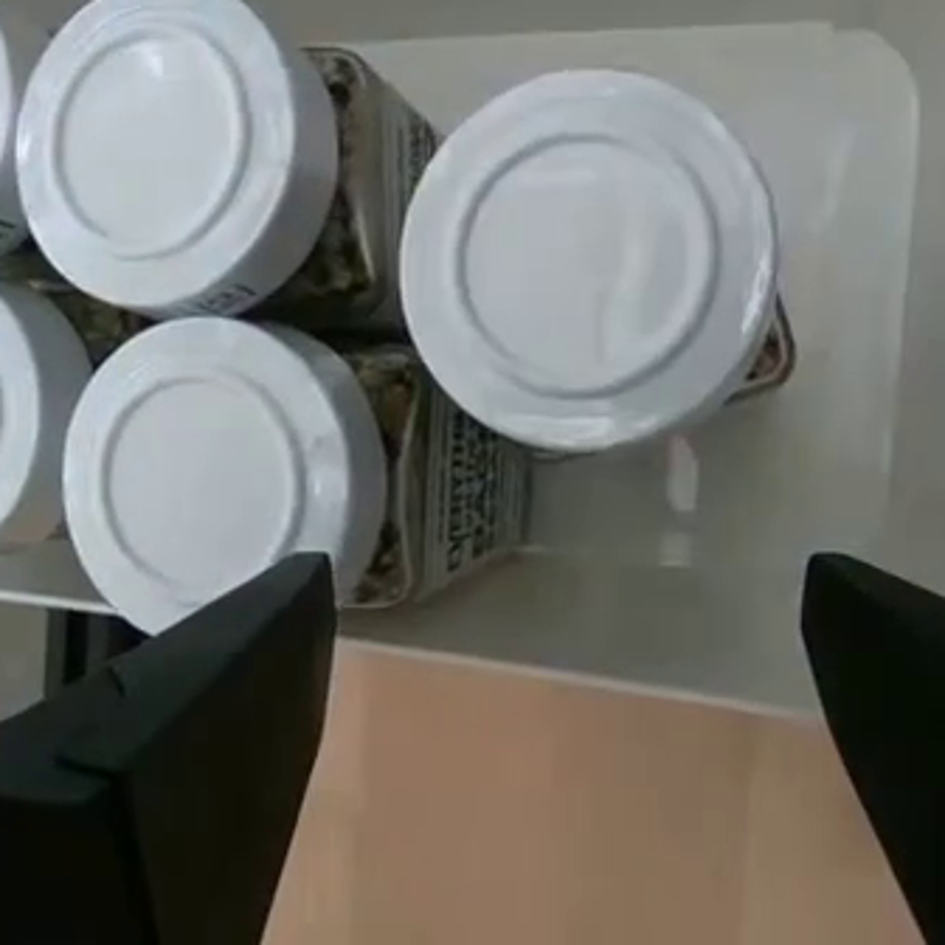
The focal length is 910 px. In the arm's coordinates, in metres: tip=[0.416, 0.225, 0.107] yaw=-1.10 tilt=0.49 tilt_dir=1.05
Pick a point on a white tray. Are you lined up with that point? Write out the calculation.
White tray: at (642, 603)
Going straight down, the gripper lands at: (661, 555)
Error right in the picture ≈ -0.005 m
Error up in the picture ≈ -0.011 m
Picture right, in the arm's axes = (cos(yaw), sin(yaw)) = (cos(-1.10), sin(-1.10)) = (0.454, -0.891)
Picture up, in the arm's axes = (-sin(yaw), cos(yaw)) = (0.891, 0.454)
Move = error right × picture right + error up × picture up = -0.005 × (0.454, -0.891) + (-0.011) × (0.891, 0.454) = (-0.012, -0.001) m
New position = tip + move = (0.416, 0.225) + (-0.012, -0.001) = (0.404, 0.224) m
Distance to move = √((-0.012)² + (-0.001)²) = 0.012 m
Lined up (within 0.02 m)? 0.012 < 0.02, so yes
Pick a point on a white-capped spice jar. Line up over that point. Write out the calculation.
White-capped spice jar: at (594, 223)
Going straight down, the gripper lands at: (661, 555)
Error right in the picture ≈ 0.006 m (measured parallel to the ground, though from here the point appears left of the landing spot)
Error up in the picture ≈ 0.044 m
Picture right, in the arm's axes = (cos(yaw), sin(yaw)) = (cos(-1.10), sin(-1.10)) = (0.454, -0.891)
Picture up, in the arm's axes = (-sin(yaw), cos(yaw)) = (0.891, 0.454)
Move = error right × picture right + error up × picture up = 0.006 × (0.454, -0.891) + 0.044 × (0.891, 0.454) = (0.042, 0.015) m
New position = tip + move = (0.416, 0.225) + (0.042, 0.015) = (0.458, 0.240) m
Distance to move = √(0.042² + 0.015²) = 0.045 m
Lined up to begin with (within 0.02 m)? 0.045 ≥ 0.02, so no
